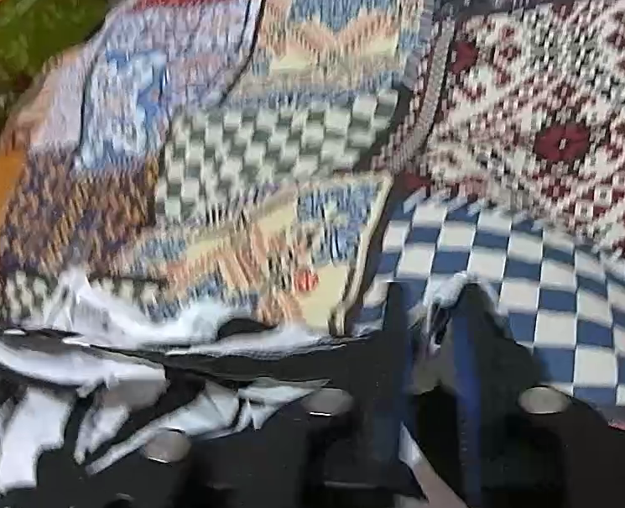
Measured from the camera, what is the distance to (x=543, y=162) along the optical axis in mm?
279

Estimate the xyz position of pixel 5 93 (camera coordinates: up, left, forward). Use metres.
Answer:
(0.427, 0.959, 1.321)

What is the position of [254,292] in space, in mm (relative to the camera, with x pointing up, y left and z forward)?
(-20, 31, 271)

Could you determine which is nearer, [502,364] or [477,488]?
[477,488]

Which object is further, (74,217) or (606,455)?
(74,217)

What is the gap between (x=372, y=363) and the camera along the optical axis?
9.4 cm

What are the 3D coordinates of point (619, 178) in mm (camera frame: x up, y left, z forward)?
(39, -168, 248)

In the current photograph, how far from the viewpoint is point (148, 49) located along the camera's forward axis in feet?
1.685

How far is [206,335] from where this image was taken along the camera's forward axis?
231 mm

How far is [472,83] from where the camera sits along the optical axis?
0.335 metres

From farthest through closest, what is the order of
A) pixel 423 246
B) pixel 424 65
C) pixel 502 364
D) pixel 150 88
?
pixel 150 88
pixel 424 65
pixel 423 246
pixel 502 364

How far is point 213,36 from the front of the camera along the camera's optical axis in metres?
0.491

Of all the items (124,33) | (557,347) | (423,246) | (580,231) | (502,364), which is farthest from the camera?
(124,33)

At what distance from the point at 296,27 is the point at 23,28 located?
3.913ft

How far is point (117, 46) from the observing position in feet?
1.767

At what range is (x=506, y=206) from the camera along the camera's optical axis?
0.234m

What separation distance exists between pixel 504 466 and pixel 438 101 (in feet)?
1.019

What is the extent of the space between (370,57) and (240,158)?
5.14 inches

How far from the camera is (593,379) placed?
152 mm

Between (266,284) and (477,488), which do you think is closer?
(477,488)

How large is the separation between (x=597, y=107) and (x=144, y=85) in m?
0.419

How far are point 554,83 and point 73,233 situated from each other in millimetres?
460

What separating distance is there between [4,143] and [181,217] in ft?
2.227
